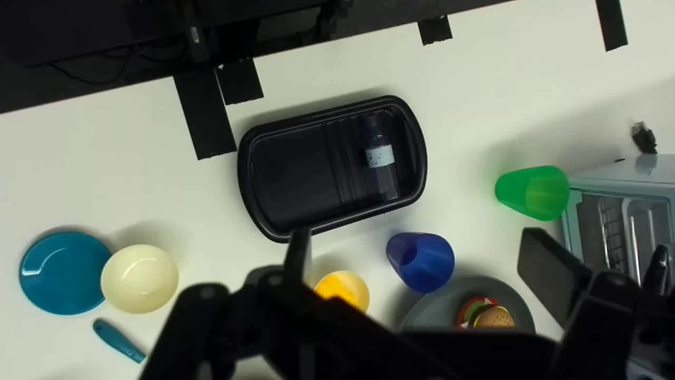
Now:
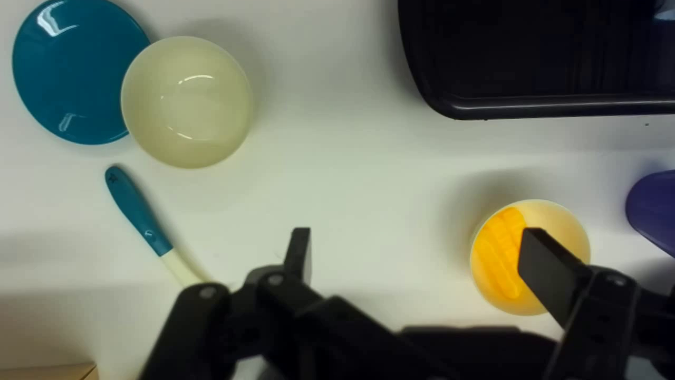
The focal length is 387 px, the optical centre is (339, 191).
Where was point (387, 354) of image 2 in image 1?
on the gripper
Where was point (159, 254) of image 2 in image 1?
[138, 362]
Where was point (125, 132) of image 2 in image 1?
[102, 300]
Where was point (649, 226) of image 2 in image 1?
[393, 267]
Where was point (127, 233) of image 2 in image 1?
[114, 356]
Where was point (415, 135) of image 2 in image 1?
[271, 252]
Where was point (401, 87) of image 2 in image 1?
[256, 230]
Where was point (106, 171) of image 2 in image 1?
[93, 324]
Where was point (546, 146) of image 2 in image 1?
[339, 238]
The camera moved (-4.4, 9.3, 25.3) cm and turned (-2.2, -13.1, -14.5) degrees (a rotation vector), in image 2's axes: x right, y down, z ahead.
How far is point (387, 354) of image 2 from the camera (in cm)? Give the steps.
Match in image 1: it moves with the camera, so can't triangulate
Estimated depth: about 7.7 cm
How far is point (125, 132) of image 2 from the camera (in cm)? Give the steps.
Match in image 1: (102, 300)
Lens distortion: small
With the camera's turn undone = (102, 300) rotated by (2.2, 13.1, 14.5) degrees = (196, 228)
Disparity in y = 228 - 132 = 96 px
Pixels from centre = 228 - 191 = 37 px
Depth = (focal length * move down - pixels from centre * move ahead) / disparity = (387 * 9.3 - 37 * 25.3) / 96 = (3599.1 - 936.1) / 96 = 2663 / 96 = 27.7 cm
